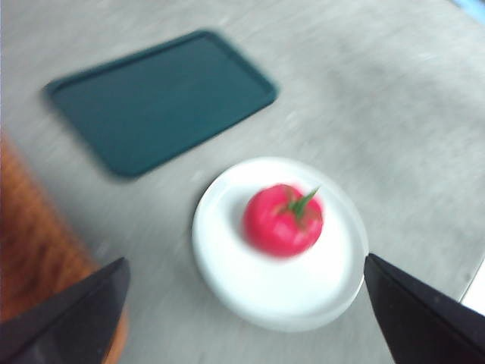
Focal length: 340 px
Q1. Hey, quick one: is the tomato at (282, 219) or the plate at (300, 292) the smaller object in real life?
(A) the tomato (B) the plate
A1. A

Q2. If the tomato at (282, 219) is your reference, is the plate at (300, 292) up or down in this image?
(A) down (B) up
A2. A

